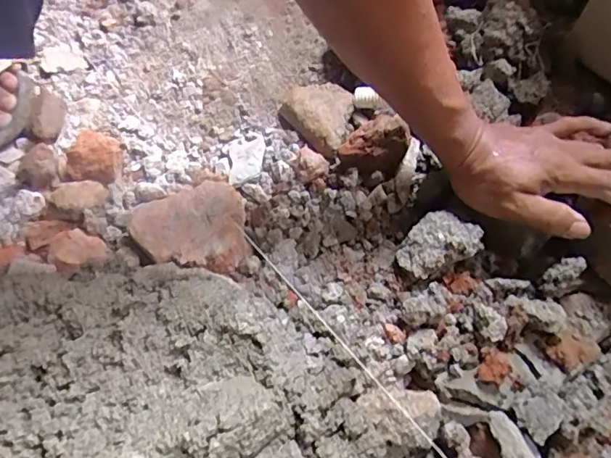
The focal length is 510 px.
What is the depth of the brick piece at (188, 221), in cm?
42.4
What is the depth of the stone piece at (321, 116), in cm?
51.0
